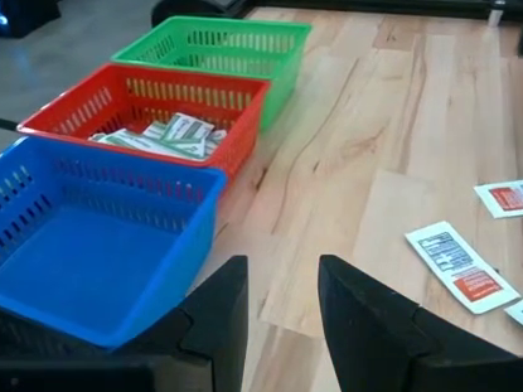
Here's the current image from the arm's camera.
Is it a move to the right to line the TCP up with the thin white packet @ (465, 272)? Yes
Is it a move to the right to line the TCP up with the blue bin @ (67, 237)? No
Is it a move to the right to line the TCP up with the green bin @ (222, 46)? No
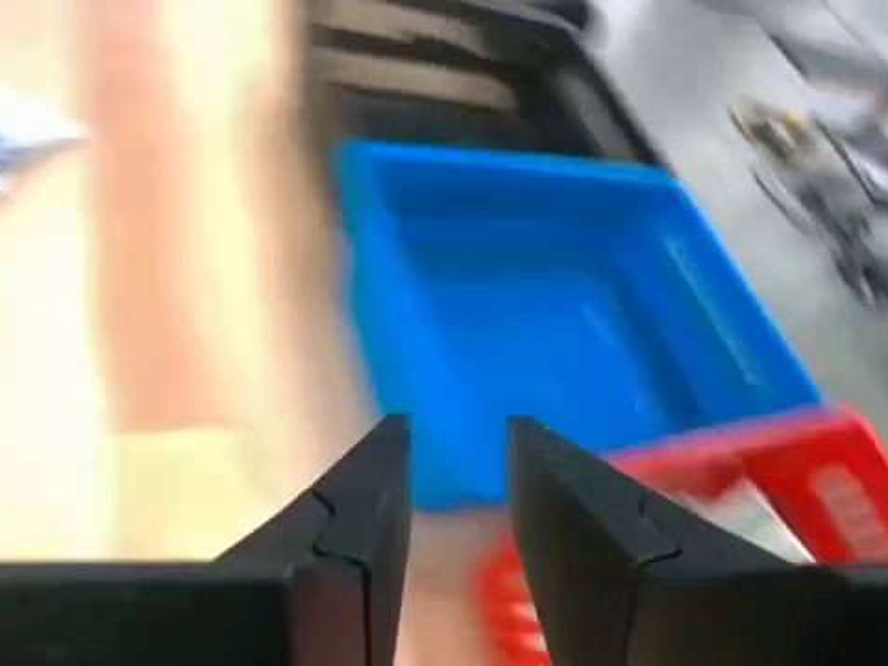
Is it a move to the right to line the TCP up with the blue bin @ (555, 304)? Yes
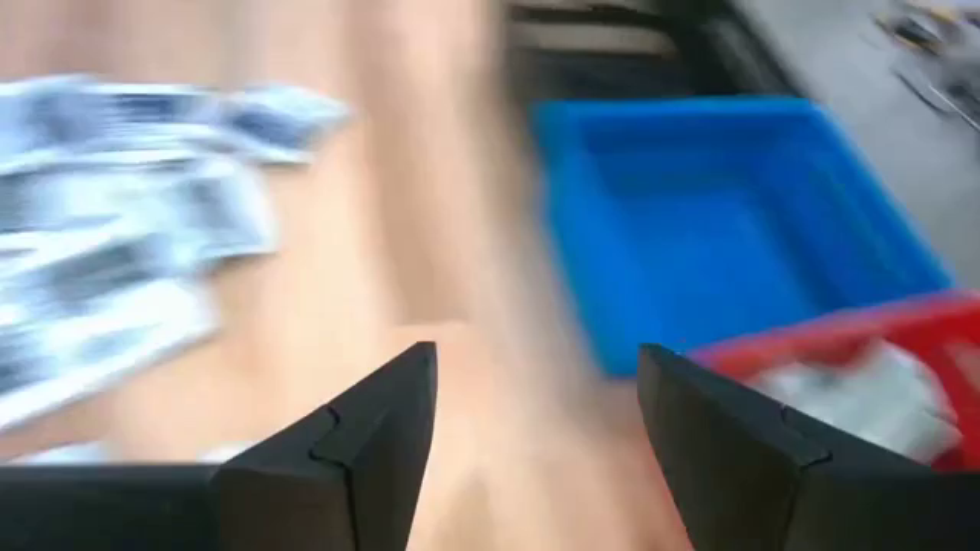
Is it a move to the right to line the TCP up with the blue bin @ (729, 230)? Yes
